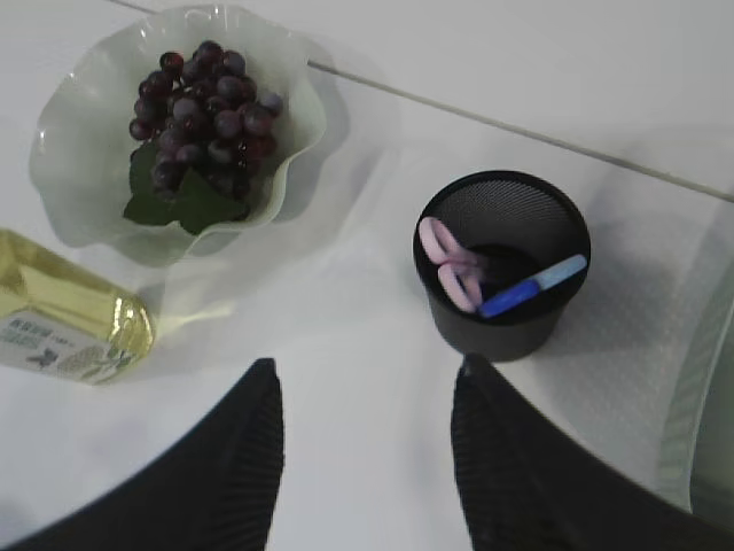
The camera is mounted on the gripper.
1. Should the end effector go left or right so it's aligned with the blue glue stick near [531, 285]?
right
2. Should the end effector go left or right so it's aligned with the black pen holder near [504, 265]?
right
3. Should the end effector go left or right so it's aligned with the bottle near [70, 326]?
left
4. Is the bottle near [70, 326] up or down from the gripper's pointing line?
down
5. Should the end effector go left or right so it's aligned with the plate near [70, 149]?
left
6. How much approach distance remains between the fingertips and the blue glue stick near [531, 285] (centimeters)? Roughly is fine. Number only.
12
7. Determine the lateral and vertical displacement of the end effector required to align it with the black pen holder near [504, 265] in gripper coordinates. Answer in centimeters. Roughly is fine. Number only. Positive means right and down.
9, 8
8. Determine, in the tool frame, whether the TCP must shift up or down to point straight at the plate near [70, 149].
down
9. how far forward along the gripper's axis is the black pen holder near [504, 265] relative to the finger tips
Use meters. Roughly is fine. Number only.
0.22
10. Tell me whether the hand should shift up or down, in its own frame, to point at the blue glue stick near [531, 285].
down
